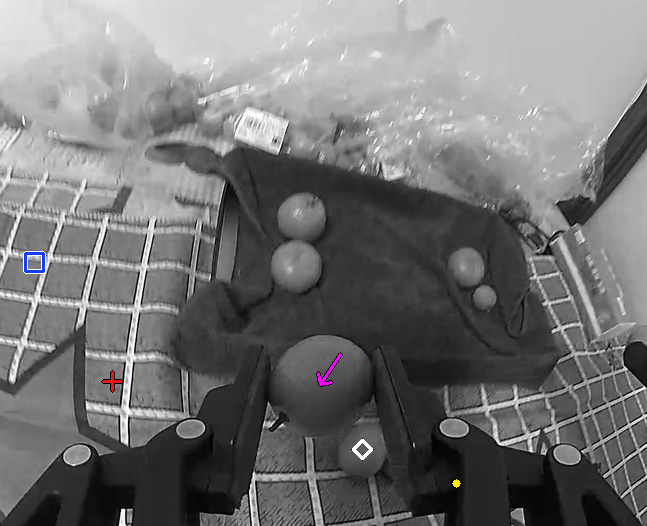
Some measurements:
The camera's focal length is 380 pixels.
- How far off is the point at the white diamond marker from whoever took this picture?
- 22.7cm
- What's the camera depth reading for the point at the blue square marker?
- 24.4cm
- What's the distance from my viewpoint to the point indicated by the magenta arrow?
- 10.7cm
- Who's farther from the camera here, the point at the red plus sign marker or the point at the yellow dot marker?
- the point at the red plus sign marker
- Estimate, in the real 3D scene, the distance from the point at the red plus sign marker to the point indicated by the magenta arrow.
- 17.8cm
